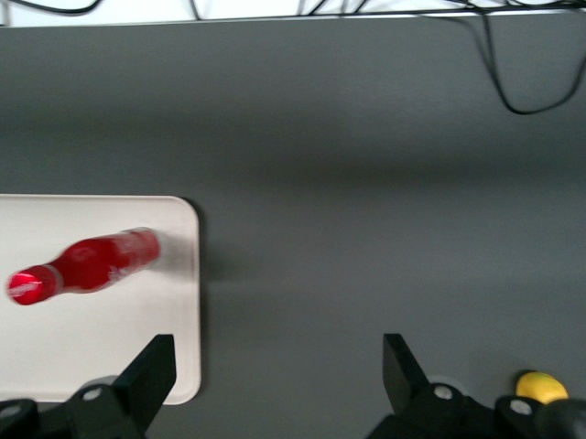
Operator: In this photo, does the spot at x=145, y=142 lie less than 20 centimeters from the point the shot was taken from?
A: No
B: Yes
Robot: A
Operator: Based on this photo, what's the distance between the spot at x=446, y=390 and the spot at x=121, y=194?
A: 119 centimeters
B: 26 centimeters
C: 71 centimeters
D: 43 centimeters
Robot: D
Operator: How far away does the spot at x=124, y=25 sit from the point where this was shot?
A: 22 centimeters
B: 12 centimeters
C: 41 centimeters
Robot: C
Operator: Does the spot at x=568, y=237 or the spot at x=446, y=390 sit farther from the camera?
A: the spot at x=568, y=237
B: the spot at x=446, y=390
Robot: A
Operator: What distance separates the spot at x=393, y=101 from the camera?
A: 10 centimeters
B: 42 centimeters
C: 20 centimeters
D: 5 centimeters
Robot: B
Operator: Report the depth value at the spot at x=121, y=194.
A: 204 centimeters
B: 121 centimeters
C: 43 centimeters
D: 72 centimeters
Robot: C
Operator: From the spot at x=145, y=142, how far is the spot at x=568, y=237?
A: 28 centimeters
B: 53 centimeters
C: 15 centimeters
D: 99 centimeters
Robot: B
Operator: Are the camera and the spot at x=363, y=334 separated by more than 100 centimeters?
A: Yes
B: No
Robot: B
